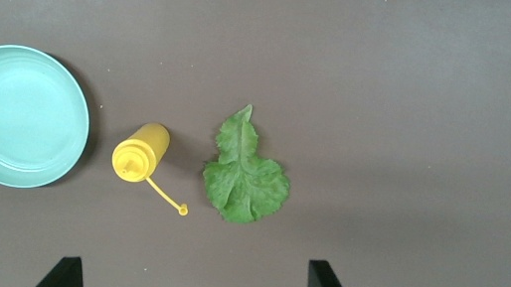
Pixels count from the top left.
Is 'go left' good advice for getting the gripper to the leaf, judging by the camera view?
no
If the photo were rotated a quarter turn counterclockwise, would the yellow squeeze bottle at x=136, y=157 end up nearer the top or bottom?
bottom
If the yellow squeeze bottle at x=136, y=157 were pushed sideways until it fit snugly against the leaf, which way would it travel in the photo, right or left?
right
